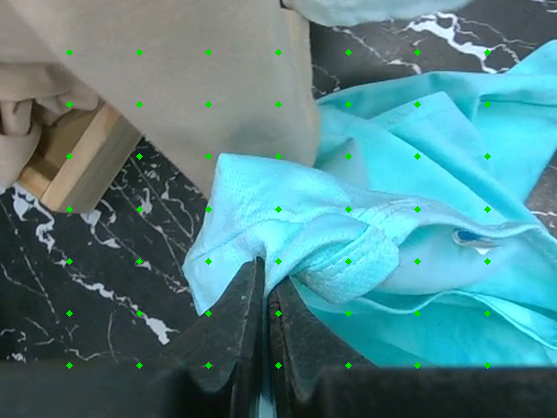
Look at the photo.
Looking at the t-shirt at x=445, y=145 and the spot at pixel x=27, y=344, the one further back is the spot at pixel x=27, y=344.
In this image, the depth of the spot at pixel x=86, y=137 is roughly 351 millimeters.
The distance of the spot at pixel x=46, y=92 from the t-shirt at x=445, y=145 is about 260 millimeters.
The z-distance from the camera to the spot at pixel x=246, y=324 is 96 millimeters.
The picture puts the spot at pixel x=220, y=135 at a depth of 167 millimeters.
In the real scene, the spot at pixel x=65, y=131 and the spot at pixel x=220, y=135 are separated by 261 millimeters, point to point.
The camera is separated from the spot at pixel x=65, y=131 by 381 millimeters.
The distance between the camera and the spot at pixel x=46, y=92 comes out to 303 millimeters.
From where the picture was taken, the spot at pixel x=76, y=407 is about 31 millimeters away.
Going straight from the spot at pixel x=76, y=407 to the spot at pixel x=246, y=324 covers 65 millimeters.
